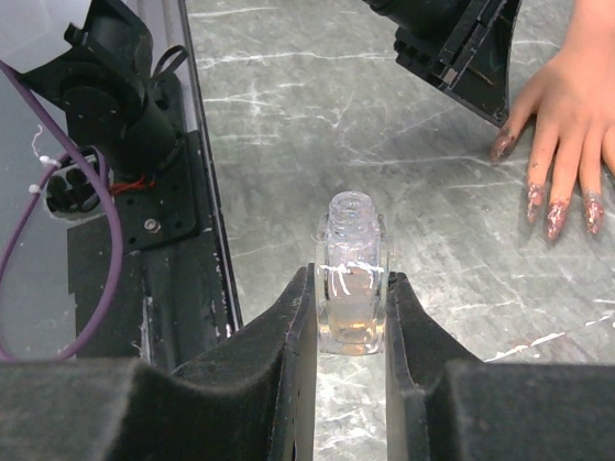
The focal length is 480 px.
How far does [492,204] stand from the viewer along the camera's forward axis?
1.209 ft

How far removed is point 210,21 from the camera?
560mm

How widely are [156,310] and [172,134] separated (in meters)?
0.157

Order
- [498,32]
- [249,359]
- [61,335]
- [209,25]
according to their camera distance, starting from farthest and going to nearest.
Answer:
[209,25], [61,335], [498,32], [249,359]

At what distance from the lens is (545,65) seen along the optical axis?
38.8cm

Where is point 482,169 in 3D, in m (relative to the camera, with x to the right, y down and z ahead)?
(0.147, -0.051, 0.385)

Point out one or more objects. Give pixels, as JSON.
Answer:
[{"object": "small clear bottle", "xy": [351, 266]}]

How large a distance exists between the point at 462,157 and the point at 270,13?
0.292m

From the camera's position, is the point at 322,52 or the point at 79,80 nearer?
the point at 79,80

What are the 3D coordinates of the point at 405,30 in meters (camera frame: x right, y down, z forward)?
(0.071, -0.145, 0.335)

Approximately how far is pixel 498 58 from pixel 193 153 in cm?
28.2

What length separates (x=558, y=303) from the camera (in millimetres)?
321

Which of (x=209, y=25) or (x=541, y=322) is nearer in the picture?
(x=541, y=322)

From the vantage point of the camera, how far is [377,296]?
0.122m

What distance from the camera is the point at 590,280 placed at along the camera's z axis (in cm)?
32.2

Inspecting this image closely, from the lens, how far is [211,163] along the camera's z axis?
461 mm

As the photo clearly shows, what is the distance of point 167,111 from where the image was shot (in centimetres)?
48.8

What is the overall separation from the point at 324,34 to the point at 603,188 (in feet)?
1.052
